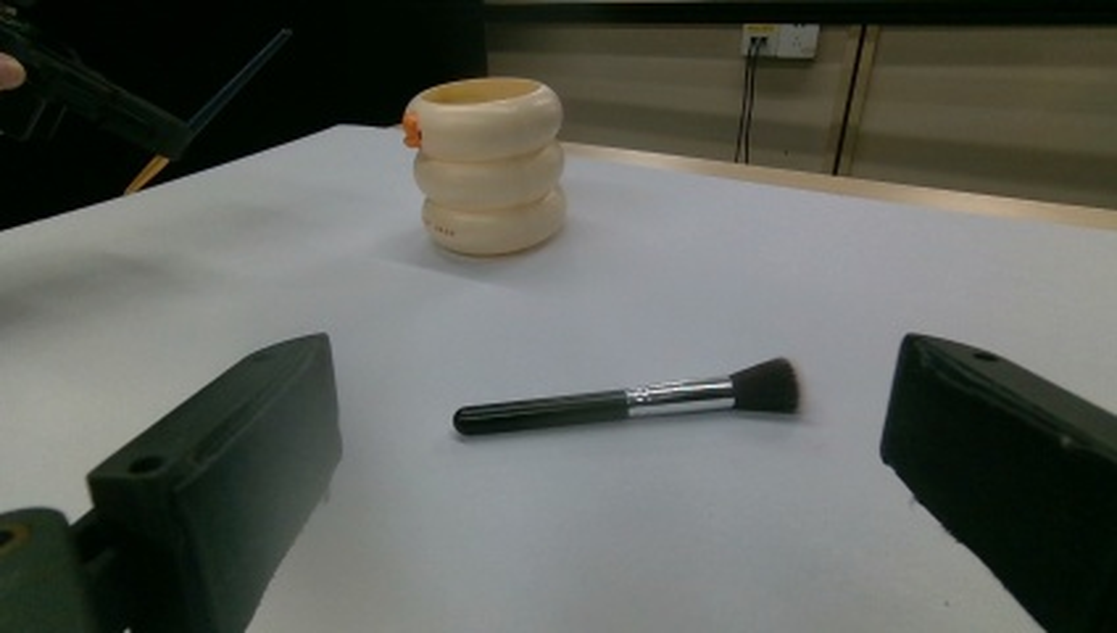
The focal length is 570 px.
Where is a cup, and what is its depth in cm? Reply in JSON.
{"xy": [483, 125], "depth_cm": 33.3}
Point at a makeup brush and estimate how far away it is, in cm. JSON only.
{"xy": [762, 389], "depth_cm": 24.2}
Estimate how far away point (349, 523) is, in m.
0.211
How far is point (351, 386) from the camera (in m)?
0.279
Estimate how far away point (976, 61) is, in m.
1.225
